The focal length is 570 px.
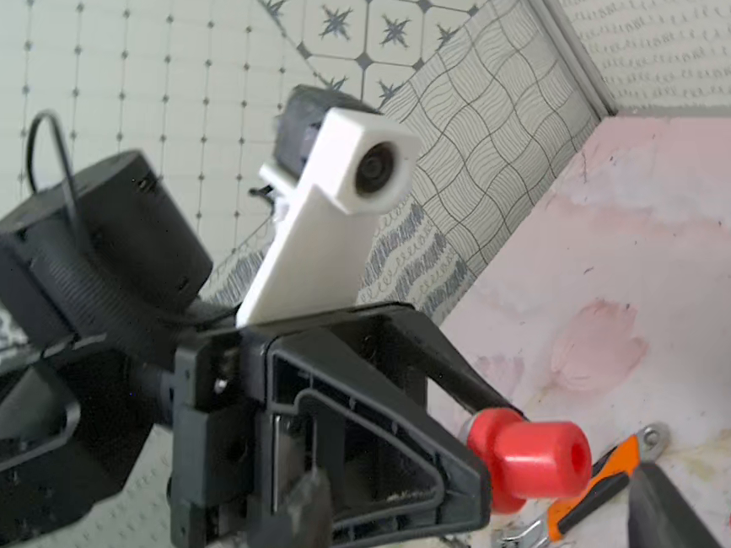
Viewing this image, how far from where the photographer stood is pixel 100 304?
0.806ft

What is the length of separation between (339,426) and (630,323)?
0.448 m

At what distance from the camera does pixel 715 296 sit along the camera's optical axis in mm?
494

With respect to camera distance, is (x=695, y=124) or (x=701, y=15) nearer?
(x=701, y=15)

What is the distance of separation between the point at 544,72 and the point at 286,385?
0.763m

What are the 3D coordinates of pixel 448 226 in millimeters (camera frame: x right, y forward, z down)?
(124, 817, -67)

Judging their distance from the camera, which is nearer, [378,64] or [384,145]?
[384,145]

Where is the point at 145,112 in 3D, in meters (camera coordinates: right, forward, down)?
(-0.231, 0.647, -0.167)

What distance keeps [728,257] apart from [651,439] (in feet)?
0.625

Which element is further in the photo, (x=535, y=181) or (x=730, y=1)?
(x=535, y=181)

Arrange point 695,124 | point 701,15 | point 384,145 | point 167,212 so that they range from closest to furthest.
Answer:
1. point 384,145
2. point 167,212
3. point 701,15
4. point 695,124

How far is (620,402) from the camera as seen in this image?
19.97 inches

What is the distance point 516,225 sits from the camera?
34.06 inches

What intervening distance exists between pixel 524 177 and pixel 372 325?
2.255ft

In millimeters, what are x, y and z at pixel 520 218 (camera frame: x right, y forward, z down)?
(248, 866, -82)

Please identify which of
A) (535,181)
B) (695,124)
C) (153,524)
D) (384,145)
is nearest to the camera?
(384,145)

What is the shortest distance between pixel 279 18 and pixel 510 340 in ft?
1.472

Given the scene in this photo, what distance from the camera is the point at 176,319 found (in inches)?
10.25

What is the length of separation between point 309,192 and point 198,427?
0.077 m

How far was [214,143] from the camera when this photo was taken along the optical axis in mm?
679

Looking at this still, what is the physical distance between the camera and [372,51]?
71.7cm

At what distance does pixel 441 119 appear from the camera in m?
0.774

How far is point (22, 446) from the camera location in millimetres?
280
